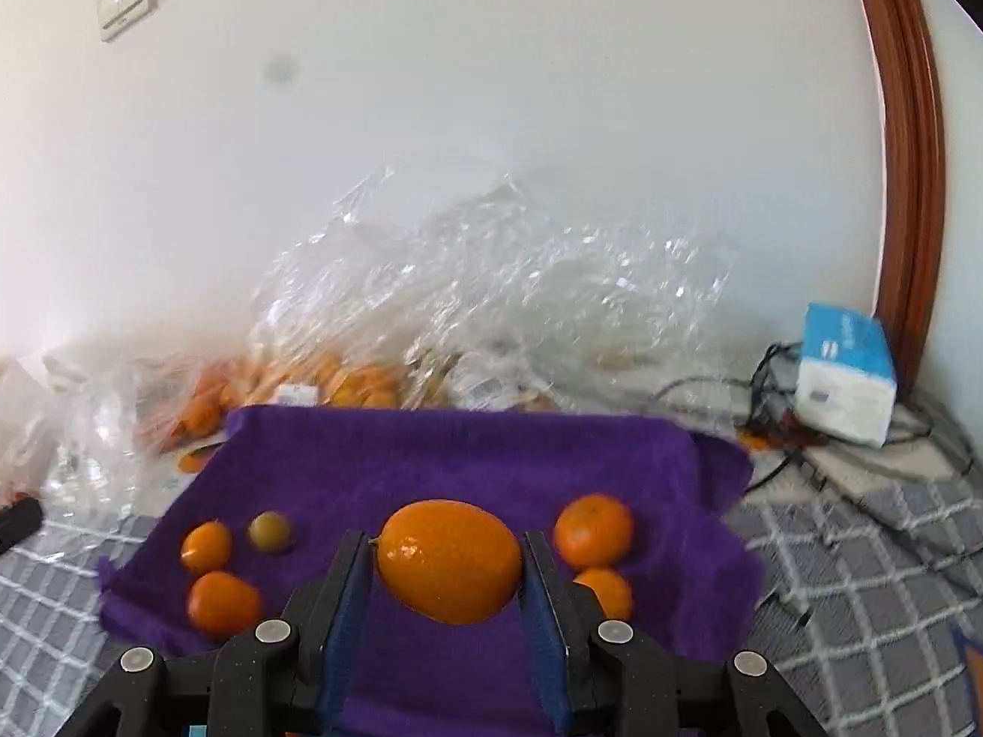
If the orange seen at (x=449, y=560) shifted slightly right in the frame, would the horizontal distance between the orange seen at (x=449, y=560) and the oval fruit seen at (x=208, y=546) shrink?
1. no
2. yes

1

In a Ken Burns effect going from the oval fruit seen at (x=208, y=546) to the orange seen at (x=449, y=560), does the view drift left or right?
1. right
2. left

1

